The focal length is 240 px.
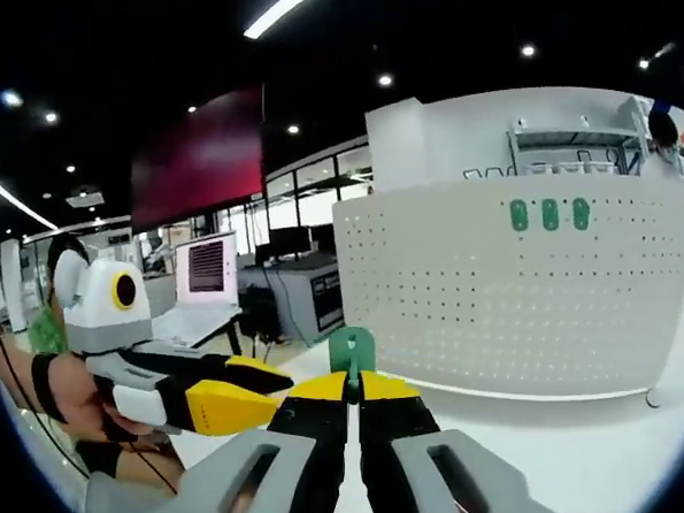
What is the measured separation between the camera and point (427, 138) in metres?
2.432

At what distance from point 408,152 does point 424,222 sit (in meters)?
2.449

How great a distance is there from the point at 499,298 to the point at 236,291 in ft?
2.181

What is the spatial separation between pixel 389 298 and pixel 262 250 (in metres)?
2.613

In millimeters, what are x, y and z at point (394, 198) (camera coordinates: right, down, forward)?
(90, -99, 400)

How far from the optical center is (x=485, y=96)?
79.12 inches

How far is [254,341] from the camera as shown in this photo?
7.929 feet

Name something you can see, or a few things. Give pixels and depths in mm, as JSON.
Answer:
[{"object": "plate", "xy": [522, 291], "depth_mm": 285}, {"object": "monitor", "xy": [216, 273], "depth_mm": 702}, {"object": "green hook assembly", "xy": [353, 349], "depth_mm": 132}]

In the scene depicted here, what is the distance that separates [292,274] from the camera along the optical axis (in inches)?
91.39

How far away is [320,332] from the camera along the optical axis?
229.0 centimetres

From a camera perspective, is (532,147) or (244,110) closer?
(244,110)

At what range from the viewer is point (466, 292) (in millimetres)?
345

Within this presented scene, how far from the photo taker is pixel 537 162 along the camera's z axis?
5.880ft

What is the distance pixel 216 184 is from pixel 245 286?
2.458m

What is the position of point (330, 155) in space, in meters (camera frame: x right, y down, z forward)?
(-0.214, -1.766, 4.013)

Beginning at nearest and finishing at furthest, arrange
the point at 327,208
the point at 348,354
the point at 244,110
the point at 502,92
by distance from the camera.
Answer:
1. the point at 348,354
2. the point at 244,110
3. the point at 502,92
4. the point at 327,208

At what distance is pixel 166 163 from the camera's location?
0.599m

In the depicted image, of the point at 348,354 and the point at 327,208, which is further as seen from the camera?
the point at 327,208
